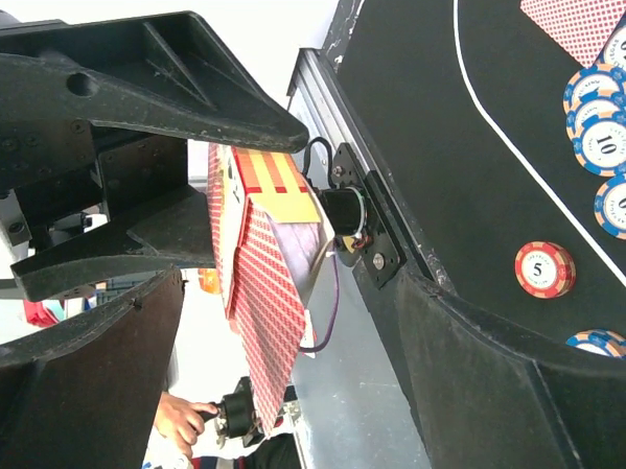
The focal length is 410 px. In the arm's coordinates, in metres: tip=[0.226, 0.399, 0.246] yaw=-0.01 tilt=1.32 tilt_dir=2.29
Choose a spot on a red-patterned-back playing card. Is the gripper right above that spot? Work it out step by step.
Red-patterned-back playing card: pixel (576, 4)
Spot straight below the gripper: (287, 276)
Error right in the picture ≈ -0.045 m, after correcting for the viewing angle (in raw pixels, the point is right of the landing spot)
Error up in the picture ≈ 0.153 m
Picture right, in the arm's axes = (cos(yaw), sin(yaw)) = (cos(-0.01), sin(-0.01)) = (1.000, -0.010)
Picture up, in the arm's axes = (-sin(yaw), cos(yaw)) = (0.010, 1.000)
Move = error right * picture right + error up * picture up = -0.045 * (1.000, -0.010) + 0.153 * (0.010, 1.000) = (-0.043, 0.153) m
New position = tip + move = (0.226, 0.399) + (-0.043, 0.153) = (0.183, 0.552) m
Length of the move = sqrt((-0.043)^2 + 0.153^2) = 0.159 m
Lined up (within 0.02 m)? 0.159 >= 0.02, so no
